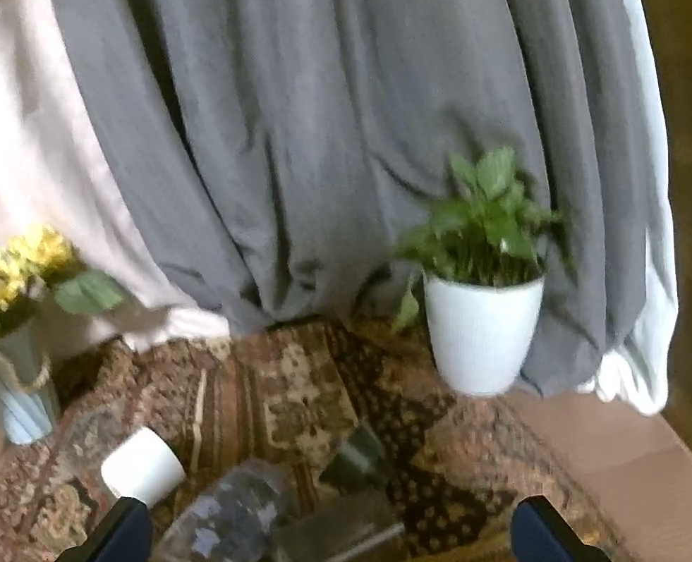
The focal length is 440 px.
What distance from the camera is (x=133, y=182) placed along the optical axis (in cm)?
50.6

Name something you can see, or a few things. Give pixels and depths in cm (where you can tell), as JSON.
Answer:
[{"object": "clear printed glass", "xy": [226, 532]}, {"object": "square clear glass", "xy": [339, 546]}, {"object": "small dark cup", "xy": [357, 455], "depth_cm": 34.9}, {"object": "potted plant", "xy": [482, 312], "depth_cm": 42.9}, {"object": "round wooden table", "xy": [607, 446], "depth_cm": 39.2}]

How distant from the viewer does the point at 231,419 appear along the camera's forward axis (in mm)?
482

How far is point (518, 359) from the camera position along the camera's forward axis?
47.8 cm

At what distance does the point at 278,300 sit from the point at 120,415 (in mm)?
267

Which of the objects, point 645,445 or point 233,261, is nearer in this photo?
point 645,445

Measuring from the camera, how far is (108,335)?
575 millimetres

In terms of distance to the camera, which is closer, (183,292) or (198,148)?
(198,148)

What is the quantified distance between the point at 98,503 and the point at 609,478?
0.535m

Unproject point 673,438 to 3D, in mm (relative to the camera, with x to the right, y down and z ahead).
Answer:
(398, 161, 388)

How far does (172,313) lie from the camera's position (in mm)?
621

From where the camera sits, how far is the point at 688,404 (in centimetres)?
37.8

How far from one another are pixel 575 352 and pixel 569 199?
0.177m

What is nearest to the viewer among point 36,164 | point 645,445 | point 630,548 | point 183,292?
point 630,548

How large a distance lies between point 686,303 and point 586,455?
215 mm

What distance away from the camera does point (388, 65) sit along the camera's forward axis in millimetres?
486

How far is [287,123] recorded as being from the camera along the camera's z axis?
0.448m

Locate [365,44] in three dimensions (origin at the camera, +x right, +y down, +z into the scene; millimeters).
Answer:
(27, -304, 492)
